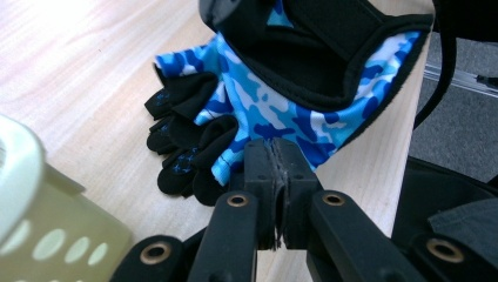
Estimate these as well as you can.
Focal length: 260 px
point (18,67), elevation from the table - 0 mm
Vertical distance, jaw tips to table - 32 mm
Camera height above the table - 134 mm
